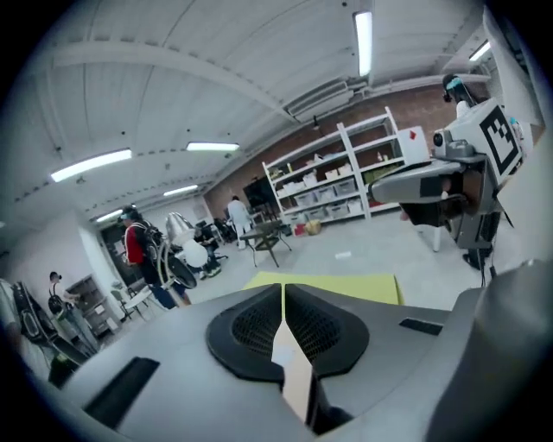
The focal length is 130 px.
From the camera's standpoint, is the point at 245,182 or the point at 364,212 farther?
the point at 245,182

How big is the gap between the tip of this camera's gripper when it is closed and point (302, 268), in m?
1.931

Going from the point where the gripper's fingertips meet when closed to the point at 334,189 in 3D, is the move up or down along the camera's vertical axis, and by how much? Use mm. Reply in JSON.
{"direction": "up", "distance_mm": 703}

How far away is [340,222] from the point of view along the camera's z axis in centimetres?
291.5

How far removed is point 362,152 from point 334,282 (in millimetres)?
3135

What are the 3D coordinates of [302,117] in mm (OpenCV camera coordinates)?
(511, -2364, 2555)

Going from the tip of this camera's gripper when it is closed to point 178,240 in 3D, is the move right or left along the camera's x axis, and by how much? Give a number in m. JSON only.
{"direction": "left", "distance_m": 0.216}

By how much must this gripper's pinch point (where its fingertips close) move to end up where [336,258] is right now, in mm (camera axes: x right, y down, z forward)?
(811, 515, 1688)

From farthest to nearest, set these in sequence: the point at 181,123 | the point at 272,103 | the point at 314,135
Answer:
1. the point at 314,135
2. the point at 272,103
3. the point at 181,123

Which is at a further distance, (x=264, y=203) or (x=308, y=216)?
(x=264, y=203)

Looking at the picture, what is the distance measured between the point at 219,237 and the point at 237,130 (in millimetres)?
4578

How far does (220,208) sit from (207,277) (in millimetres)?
3547

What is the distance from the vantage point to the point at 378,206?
2.341 m

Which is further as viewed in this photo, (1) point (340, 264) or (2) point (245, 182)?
(2) point (245, 182)

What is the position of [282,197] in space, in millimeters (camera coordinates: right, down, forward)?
(37, -577, 3282)

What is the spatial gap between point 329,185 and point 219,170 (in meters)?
4.231

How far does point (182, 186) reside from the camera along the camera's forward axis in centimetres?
385.3

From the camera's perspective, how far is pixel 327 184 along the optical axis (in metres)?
2.824

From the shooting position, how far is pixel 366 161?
2.492 metres

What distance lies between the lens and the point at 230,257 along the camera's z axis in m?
3.373

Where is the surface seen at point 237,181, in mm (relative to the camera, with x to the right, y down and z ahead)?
(-1619, -1429, 4645)

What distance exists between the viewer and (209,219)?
18.135 feet

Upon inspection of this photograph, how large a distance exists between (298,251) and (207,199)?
16.965 feet

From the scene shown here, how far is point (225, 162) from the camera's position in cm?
432.7

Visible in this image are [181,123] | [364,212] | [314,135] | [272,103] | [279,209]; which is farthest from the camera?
[279,209]

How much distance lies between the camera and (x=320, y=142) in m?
2.406

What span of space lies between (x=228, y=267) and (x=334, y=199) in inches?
111.29
